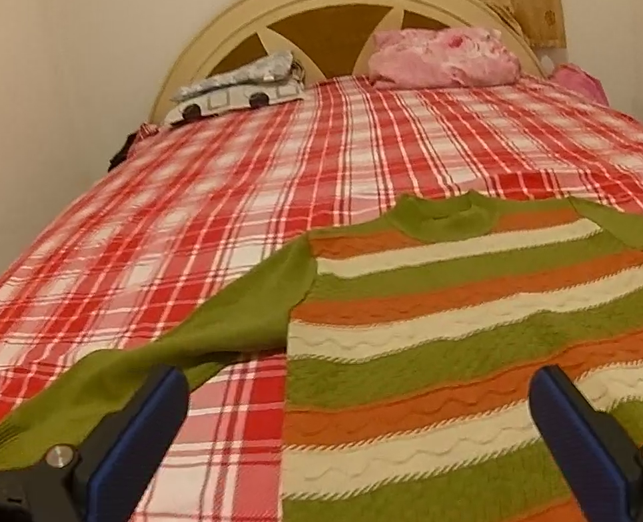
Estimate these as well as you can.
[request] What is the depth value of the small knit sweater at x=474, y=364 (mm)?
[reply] ~298 millimetres
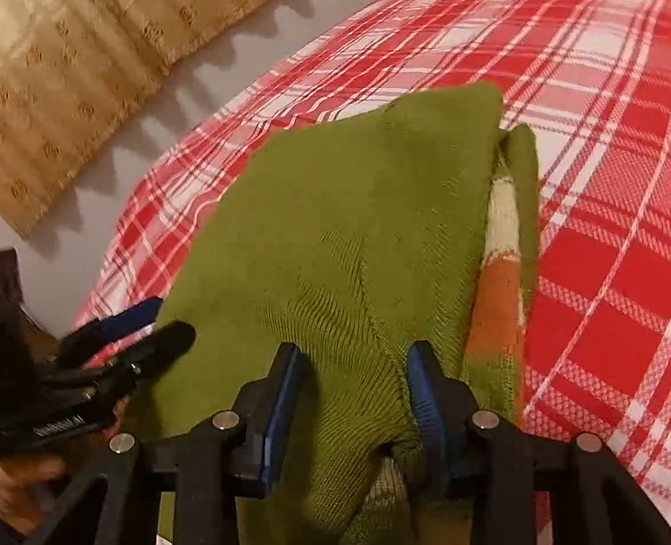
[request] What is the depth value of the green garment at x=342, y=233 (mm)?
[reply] ~152 millimetres
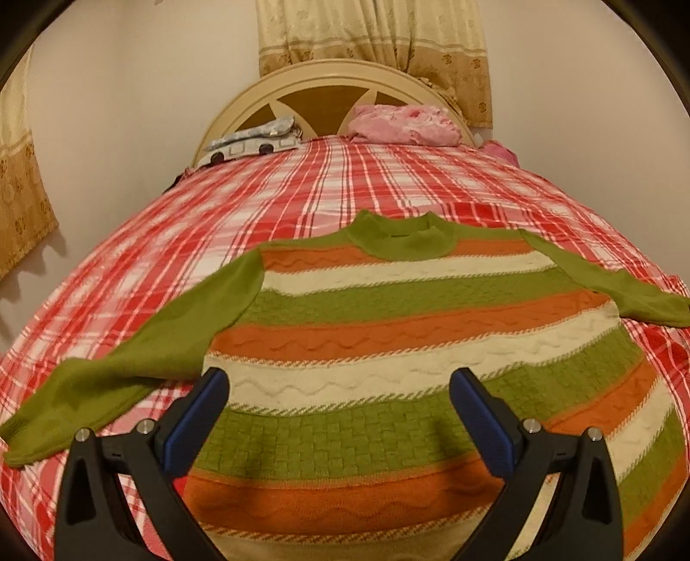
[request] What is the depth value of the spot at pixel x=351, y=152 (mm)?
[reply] ~920 millimetres
